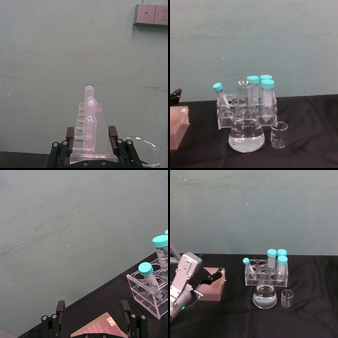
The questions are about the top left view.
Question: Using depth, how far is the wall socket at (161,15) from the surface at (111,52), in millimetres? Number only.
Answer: 278

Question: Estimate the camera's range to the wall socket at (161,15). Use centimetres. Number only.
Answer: 63.1

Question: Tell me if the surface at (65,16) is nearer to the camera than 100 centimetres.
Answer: yes

